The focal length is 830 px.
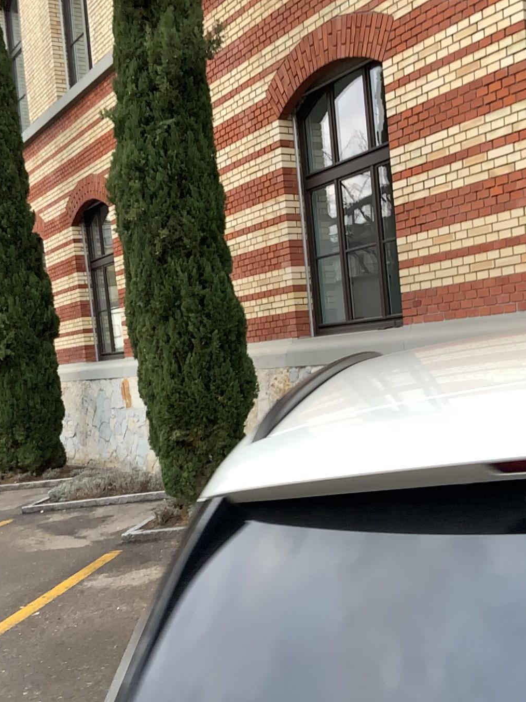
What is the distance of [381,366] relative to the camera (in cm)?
143

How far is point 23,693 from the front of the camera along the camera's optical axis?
4044 millimetres

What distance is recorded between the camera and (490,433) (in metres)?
0.83

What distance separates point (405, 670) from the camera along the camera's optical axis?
0.73 m

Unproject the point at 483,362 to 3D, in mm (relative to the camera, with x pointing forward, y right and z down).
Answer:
(1201, 321, 18)

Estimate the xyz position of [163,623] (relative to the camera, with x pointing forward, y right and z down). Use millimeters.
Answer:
(918, -110, 303)

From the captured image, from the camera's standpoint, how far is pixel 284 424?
115cm

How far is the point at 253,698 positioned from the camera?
0.78 metres

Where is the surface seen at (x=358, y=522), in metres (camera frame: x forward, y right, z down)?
(0.87, 0.10, 0.18)

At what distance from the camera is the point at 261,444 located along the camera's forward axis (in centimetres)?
104

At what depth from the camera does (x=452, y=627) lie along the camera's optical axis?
734 mm

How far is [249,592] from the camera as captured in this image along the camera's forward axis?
0.87 meters
